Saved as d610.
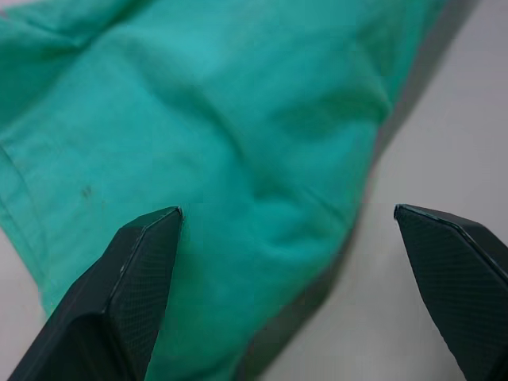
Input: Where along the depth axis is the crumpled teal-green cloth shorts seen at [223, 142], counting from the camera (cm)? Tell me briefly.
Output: That's 10.4 cm.
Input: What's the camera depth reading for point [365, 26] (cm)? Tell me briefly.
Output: Depth: 10.1 cm.
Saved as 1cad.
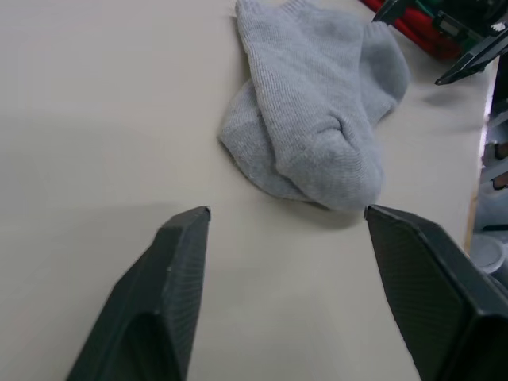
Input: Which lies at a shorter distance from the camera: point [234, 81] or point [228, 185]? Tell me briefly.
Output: Point [228, 185], it seems.
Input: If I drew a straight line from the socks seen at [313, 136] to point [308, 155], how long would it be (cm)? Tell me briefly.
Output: About 0.8 cm.
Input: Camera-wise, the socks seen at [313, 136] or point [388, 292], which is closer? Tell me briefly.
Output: Point [388, 292], I think.
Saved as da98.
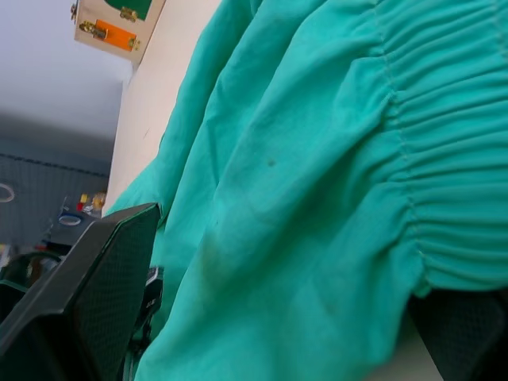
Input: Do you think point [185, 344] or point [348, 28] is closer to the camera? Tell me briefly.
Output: Point [348, 28], I think.
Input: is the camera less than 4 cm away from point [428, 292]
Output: no
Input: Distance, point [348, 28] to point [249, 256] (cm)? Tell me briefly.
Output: It comes to 6.6 cm.
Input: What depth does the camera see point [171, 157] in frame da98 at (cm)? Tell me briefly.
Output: Roughly 19.4 cm from the viewpoint.
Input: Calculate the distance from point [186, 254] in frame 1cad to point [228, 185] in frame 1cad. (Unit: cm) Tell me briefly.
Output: Roughly 7.0 cm in a straight line.
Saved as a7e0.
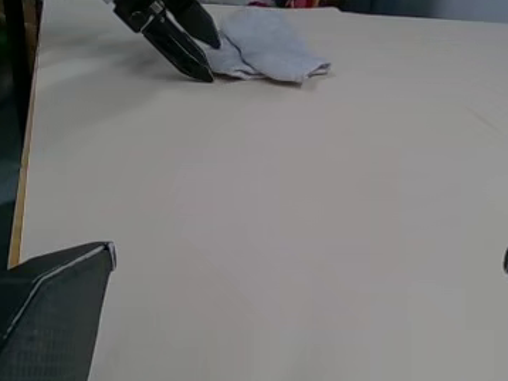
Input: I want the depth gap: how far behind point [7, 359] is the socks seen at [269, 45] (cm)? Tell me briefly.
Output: Just about 50.9 cm.
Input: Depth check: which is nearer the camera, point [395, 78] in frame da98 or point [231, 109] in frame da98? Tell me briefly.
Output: The closer one is point [395, 78] in frame da98.
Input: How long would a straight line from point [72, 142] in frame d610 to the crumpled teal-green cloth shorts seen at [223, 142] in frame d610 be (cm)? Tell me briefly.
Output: I get 8.0 cm.
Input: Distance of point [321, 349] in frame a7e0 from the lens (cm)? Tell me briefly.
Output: It's roughly 22.7 cm from the lens.
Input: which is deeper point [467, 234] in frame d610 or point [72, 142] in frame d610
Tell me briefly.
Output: That's point [72, 142] in frame d610.
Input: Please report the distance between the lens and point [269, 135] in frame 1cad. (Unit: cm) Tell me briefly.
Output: Estimated at 13.8 cm.
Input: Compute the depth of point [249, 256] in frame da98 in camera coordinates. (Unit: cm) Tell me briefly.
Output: About 9.1 cm from the camera.
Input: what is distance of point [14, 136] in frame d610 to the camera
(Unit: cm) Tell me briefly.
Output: Maybe 15.3 cm.
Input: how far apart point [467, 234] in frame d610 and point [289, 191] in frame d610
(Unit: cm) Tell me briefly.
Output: That's roughly 4.9 cm.
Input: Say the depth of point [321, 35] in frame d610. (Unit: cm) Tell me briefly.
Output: It's 9.6 cm away.
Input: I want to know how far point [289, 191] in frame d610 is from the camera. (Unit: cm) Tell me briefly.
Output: 10.0 cm or so.
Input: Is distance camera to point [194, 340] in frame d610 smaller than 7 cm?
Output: no
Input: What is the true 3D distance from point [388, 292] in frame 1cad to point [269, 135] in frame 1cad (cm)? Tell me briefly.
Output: They're about 8.0 cm apart.
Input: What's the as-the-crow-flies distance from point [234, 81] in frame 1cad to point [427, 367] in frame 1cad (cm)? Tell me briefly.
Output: That's roughly 15.1 cm.
